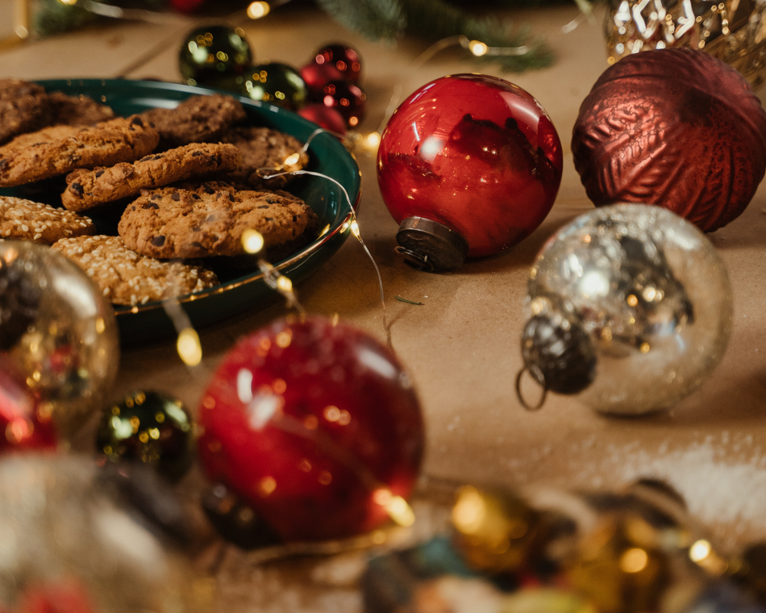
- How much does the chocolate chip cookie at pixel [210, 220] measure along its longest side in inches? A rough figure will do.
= 3
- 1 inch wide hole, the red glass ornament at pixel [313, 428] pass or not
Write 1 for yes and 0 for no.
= 0
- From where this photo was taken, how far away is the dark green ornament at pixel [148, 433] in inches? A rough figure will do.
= 12
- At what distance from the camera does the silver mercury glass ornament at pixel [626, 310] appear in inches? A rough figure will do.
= 13
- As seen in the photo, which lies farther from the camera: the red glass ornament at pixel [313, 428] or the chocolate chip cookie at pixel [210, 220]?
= chocolate chip cookie
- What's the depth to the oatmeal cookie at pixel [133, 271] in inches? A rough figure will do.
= 15
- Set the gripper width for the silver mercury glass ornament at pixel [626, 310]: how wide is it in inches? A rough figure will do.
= 3
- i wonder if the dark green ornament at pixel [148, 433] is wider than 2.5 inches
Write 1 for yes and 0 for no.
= 0
